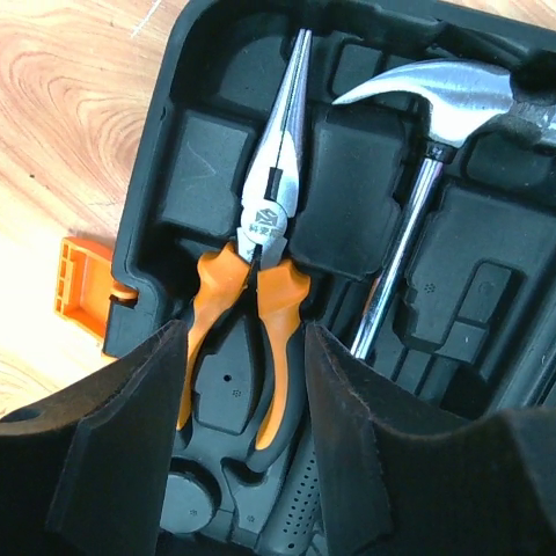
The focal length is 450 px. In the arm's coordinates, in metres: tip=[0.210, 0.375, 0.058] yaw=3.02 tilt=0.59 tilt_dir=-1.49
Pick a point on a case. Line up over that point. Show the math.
Case: pixel (500, 323)
Where the gripper would land: (255, 310)
Offset right in the image ≈ 0.085 m
Offset up in the image ≈ 0.001 m
Image right, in the arm's axes = (cos(yaw), sin(yaw)) = (cos(3.02), sin(3.02)) = (-0.993, 0.121)
Image up, in the arm's axes = (-sin(yaw), cos(yaw)) = (-0.121, -0.993)
Move = offset right × image right + offset up × image up = 0.085 × (-0.993, 0.121) + 0.001 × (-0.121, -0.993) = (-0.085, 0.009) m
New position = tip + move = (0.210, 0.375) + (-0.085, 0.009) = (0.125, 0.384) m
Length of the move = √((-0.085)² + 0.009²) = 0.085 m
Lined up before the move (within 0.02 m)? 0.085 ≥ 0.02, so no
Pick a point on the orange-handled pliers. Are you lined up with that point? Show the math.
Orange-handled pliers: pixel (271, 184)
Where the gripper would land: (255, 310)
Offset right in the image ≈ 0.007 m
Offset up in the image ≈ 0.047 m
Image right, in the arm's axes = (cos(yaw), sin(yaw)) = (cos(3.02), sin(3.02)) = (-0.993, 0.121)
Image up, in the arm's axes = (-sin(yaw), cos(yaw)) = (-0.121, -0.993)
Move = offset right × image right + offset up × image up = 0.007 × (-0.993, 0.121) + 0.047 × (-0.121, -0.993) = (-0.013, -0.046) m
New position = tip + move = (0.210, 0.375) + (-0.013, -0.046) = (0.197, 0.329) m
Length of the move = √((-0.013)² + (-0.046)²) = 0.048 m
Lined up (within 0.02 m)? 0.048 ≥ 0.02, so no
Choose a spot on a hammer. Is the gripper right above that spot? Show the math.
Hammer: pixel (472, 97)
Where the gripper would land: (255, 310)
Offset right in the image ≈ 0.067 m
Offset up in the image ≈ 0.074 m
Image right, in the arm's axes = (cos(yaw), sin(yaw)) = (cos(3.02), sin(3.02)) = (-0.993, 0.121)
Image up, in the arm's axes = (-sin(yaw), cos(yaw)) = (-0.121, -0.993)
Move = offset right × image right + offset up × image up = 0.067 × (-0.993, 0.121) + 0.074 × (-0.121, -0.993) = (-0.075, -0.065) m
New position = tip + move = (0.210, 0.375) + (-0.075, -0.065) = (0.135, 0.310) m
Length of the move = √((-0.075)² + (-0.065)²) = 0.099 m
Lined up (within 0.02 m)? 0.099 ≥ 0.02, so no
